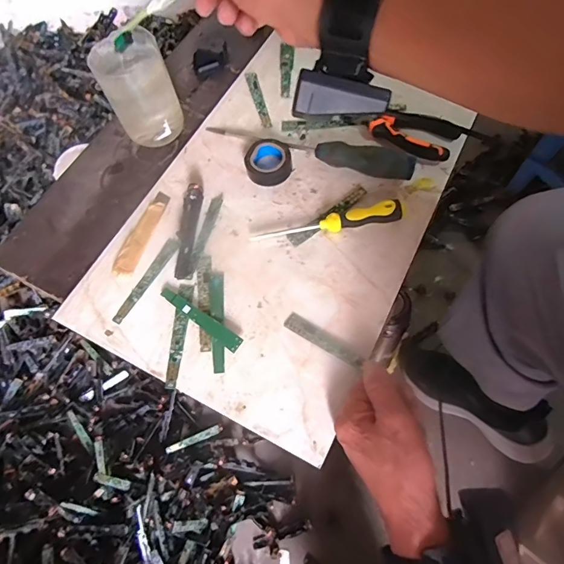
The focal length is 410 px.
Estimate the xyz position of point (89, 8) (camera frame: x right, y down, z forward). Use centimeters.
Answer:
(-52.9, -75.1, 113.0)

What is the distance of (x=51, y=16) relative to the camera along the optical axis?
1.127m

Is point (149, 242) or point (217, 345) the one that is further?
point (149, 242)

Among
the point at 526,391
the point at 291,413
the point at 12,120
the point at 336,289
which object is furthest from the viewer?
the point at 12,120

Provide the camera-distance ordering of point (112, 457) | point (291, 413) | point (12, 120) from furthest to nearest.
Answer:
point (12, 120) > point (112, 457) > point (291, 413)

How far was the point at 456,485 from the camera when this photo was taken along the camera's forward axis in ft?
2.338

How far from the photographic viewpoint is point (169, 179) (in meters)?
0.469

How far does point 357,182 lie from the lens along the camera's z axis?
449 mm

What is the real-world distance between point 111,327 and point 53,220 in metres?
0.168

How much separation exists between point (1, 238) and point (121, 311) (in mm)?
748

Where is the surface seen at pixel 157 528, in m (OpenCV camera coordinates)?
(-0.205, 0.406, 0.678)

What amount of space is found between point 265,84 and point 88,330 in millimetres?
363

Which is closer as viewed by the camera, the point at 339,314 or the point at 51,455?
the point at 339,314

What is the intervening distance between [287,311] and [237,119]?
0.259 metres

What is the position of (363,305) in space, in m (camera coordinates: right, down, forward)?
(0.077, 0.022, 0.387)

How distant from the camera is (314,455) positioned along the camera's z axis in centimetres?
33.4

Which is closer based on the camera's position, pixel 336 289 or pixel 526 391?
pixel 336 289

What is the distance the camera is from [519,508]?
65.9cm

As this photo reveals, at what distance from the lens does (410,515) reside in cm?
26.8

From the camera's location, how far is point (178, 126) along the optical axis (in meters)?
0.509

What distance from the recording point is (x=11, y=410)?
30.93 inches

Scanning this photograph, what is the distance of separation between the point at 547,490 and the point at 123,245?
0.726 metres

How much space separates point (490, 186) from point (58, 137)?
1038 mm
